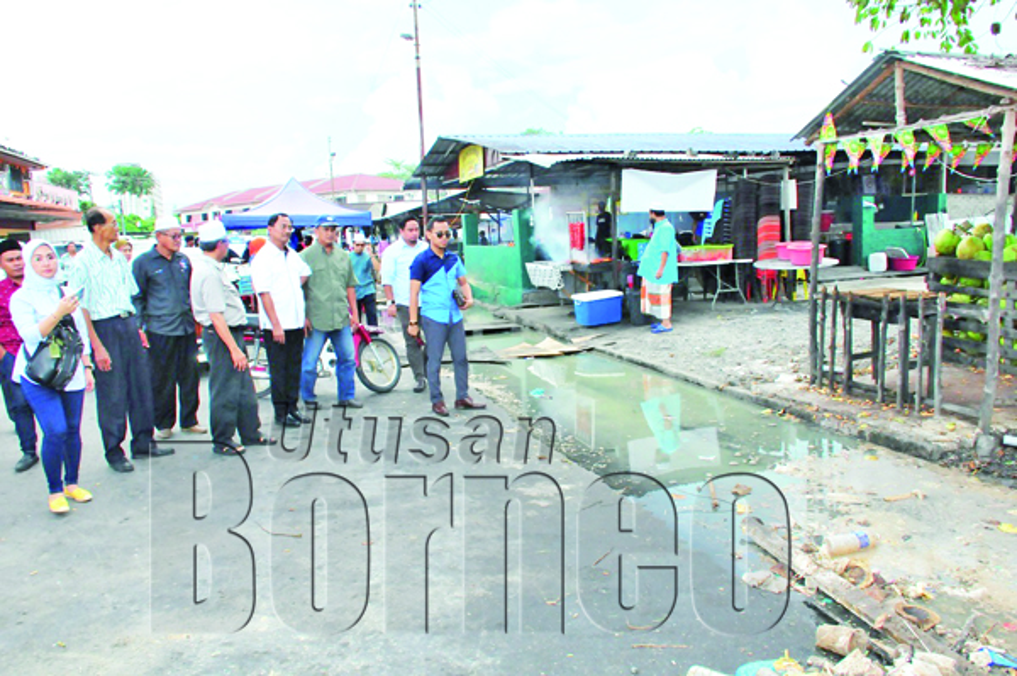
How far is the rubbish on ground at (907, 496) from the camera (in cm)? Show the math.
Edge pixels: (883, 497), (926, 494)
Physical size: about 28.0 cm
Size in the image = sqrt((926 - 883)^2 + (497 - 494)^2) = 43 px
Focal length: about 710 px
Distance = focal length * physical size / size in the image = 710 * 28.0 / 43 = 462.3 cm
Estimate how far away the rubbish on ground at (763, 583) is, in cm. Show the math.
Edge pixels: (742, 574), (786, 586)
Physical size: about 22.5 cm
Size in the image = sqrt((786 - 742)^2 + (586 - 574)^2) = 46 px
Distance = focal length * physical size / size in the image = 710 * 22.5 / 46 = 347.3 cm
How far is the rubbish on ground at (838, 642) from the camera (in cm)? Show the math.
Edge pixels: (815, 638), (868, 643)
Physical size: about 21.7 cm
Size in the image = sqrt((868 - 815)^2 + (643 - 638)^2) = 53 px
Distance = focal length * physical size / size in the image = 710 * 21.7 / 53 = 290.7 cm
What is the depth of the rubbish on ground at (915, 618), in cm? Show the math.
Edge pixels: (896, 603), (935, 626)
Physical size: about 19.9 cm
Size in the image = sqrt((935 - 896)^2 + (626 - 603)^2) = 45 px
Distance = focal length * physical size / size in the image = 710 * 19.9 / 45 = 314.0 cm
